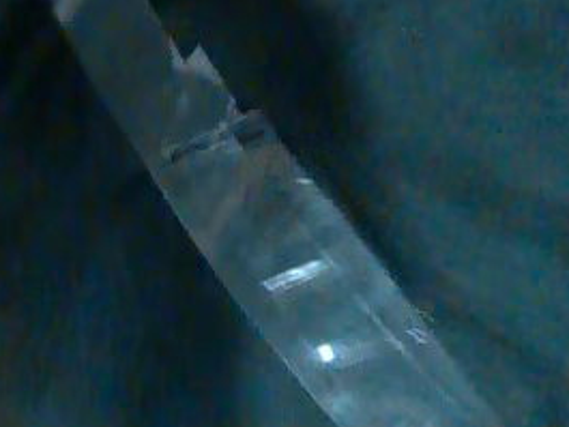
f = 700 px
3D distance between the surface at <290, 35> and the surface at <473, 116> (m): 0.032
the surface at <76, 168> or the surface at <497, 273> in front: surface at <497, 273>
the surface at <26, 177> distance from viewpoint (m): 0.138
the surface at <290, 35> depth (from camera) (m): 0.121
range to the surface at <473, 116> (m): 0.112
